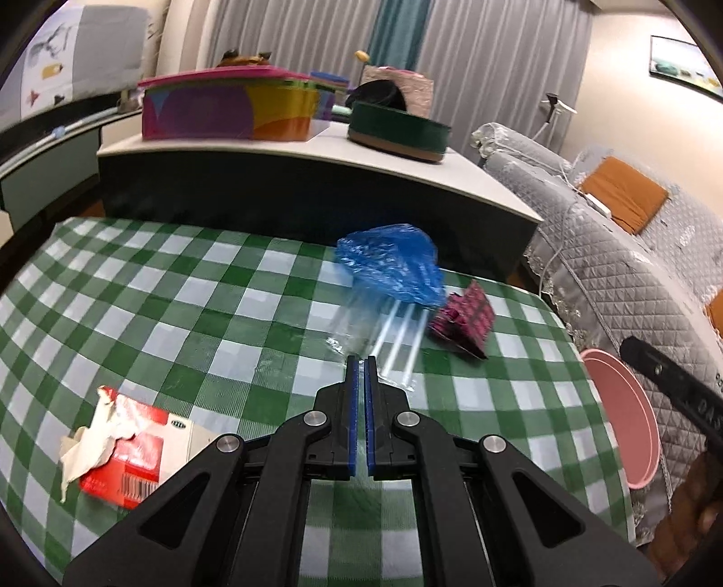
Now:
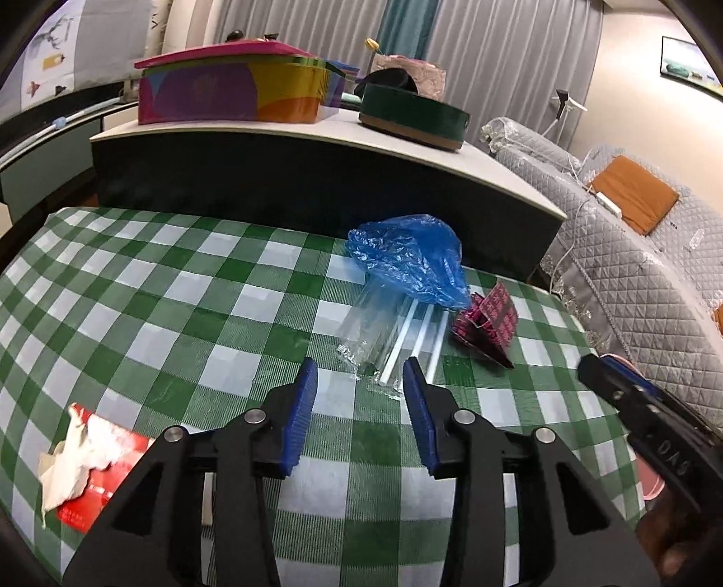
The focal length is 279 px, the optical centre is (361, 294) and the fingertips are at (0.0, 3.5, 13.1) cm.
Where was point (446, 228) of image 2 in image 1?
[423, 235]
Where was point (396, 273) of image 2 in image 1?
[379, 277]
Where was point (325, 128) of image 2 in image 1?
[316, 146]
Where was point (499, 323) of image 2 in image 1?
[474, 319]
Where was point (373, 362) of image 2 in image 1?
[359, 353]
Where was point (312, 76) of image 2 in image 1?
[303, 98]
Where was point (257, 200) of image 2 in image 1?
[254, 212]
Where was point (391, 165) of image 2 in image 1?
[375, 179]
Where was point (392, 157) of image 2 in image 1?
[376, 172]
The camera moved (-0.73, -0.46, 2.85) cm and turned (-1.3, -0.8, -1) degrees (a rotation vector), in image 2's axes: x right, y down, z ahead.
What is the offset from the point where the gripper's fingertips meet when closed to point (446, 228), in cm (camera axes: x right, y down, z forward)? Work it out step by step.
In image 1: (423, 235)
Lens distortion: too large to triangulate
Depth: about 19.9 cm
Right of the camera: about 6.4 cm
Down from the camera: about -5.0 cm
From the fingertips = (right, down, depth) - fingertips = (6.4, -5.0, 19.9) - (0.0, 3.5, 13.1) = (6.4, -8.5, 6.8) cm
Between the fingers? no
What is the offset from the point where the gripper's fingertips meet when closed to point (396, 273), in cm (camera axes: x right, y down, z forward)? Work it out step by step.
In image 1: (379, 277)
Lens distortion: small
Without the rotation = (379, 277) rotated by (1.3, 0.8, 1) degrees = (383, 271)
Parallax in x = 383 - 396 = -13 px
Pixels from centre = 383 - 361 = 22 px
Depth = (focal length * move right - pixels from centre * move ahead) / parallax = (279 * (-0.73) - 22 * 2.85) / (-13) = (-203.67 - 62.7) / (-13) = -266.37 / (-13) = 20.5 cm
Right of the camera = (x - centre x) * depth / focal length = (396 - 361) * 20.5 / 279 = 2.6 cm
Down from the camera = (y - centre y) * depth / focal length = (273 - 294) * 20.5 / 279 = -1.5 cm
From the fingertips = (right, down, depth) - fingertips = (2.6, -1.5, 20.5) - (0.0, 3.5, 13.1) = (2.6, -5.0, 7.4) cm
Between the fingers? no
